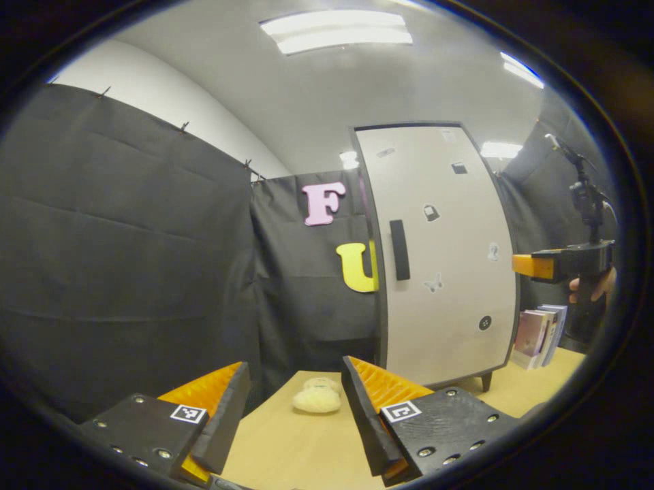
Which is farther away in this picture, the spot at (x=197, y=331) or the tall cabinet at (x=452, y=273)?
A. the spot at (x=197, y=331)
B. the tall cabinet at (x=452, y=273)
A
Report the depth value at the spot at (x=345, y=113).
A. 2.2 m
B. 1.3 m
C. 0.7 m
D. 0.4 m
A
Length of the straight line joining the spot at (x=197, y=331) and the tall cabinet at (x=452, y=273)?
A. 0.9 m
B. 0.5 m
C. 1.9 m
A
